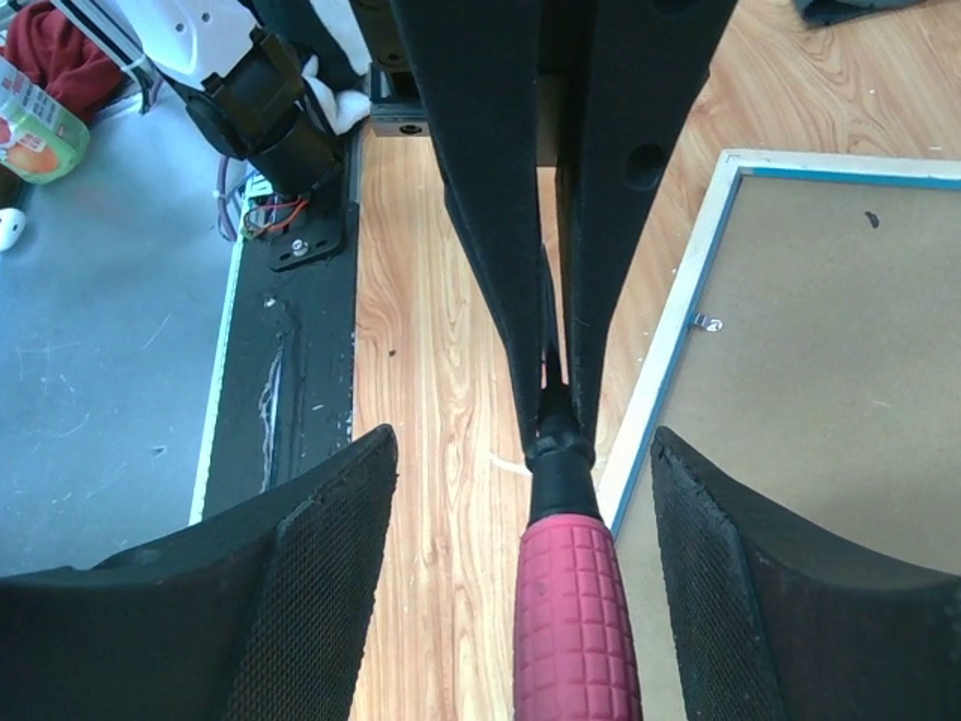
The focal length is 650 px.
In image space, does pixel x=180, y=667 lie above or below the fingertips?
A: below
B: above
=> A
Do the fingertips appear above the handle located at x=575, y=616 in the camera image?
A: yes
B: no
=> A
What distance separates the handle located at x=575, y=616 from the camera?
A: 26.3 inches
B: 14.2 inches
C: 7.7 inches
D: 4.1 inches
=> D
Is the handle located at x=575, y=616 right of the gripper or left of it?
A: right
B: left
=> A
